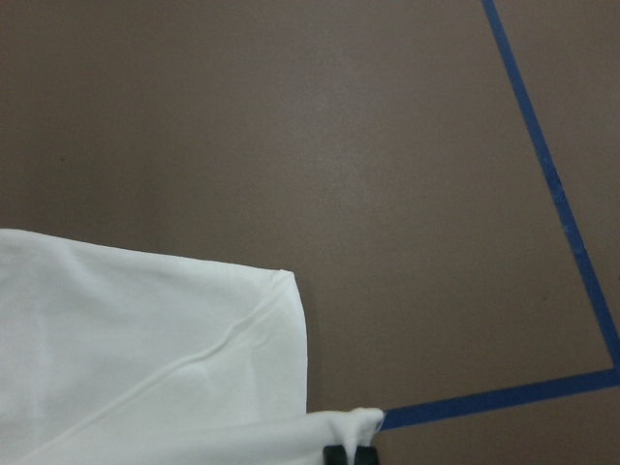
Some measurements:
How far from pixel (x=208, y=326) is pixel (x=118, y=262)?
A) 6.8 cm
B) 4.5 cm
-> A
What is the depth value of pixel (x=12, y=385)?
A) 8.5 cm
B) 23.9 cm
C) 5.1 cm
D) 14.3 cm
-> B
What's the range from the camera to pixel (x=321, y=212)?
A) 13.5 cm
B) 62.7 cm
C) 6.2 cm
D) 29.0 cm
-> D
